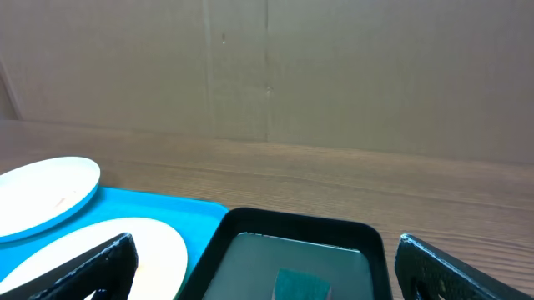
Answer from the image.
Getting the TCP in line with the green sponge takes 33mm to the right and 157mm down.
The side of the gripper that the turquoise tray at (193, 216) is on is the left.
The distance between the lens and the turquoise tray is 402mm.
